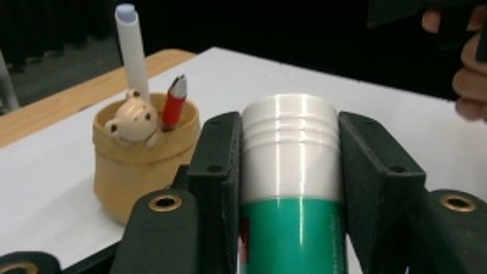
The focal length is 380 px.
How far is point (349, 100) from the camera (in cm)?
50.1
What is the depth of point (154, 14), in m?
1.373
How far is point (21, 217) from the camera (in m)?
0.293
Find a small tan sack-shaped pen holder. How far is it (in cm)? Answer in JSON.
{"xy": [137, 166], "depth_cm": 25.8}
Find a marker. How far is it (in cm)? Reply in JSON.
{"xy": [126, 18], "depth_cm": 21.9}
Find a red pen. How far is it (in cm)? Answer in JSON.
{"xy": [178, 88], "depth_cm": 21.7}
